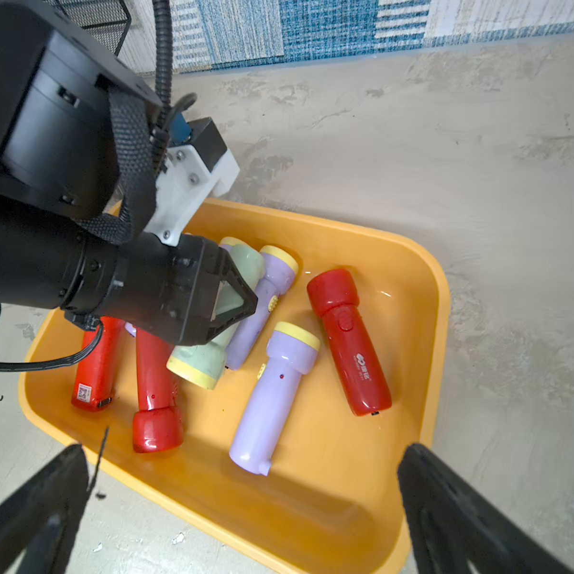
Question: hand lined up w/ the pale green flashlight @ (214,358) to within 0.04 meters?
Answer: No.

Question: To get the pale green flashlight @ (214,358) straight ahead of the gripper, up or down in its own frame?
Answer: Move down.

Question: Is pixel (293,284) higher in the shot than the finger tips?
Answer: Yes.

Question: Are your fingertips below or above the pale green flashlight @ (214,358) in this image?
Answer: In the image, the fingertips are below the pale green flashlight @ (214,358).

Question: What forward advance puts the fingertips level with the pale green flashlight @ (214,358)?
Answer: That'd be 0.163 meters.

